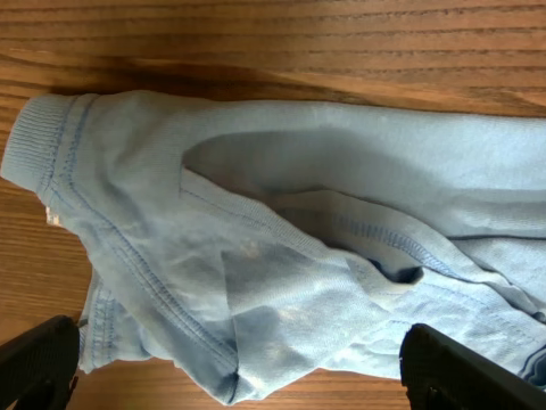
From the camera's viewpoint, is point column 80, row 147 closer in than point column 340, row 391? (yes/no) Yes
Of the two, point column 238, row 123 and point column 414, row 306, which is closest to the camera? Point column 238, row 123
Does point column 113, row 178 sit beyond the 210 mm mark from the camera? (yes/no) No
How far does the camera sit from point column 221, row 193? I need it in mm. Approx. 145 mm
Need depth of point column 93, row 275 from the camera. I need it in mm. Approx. 190 mm
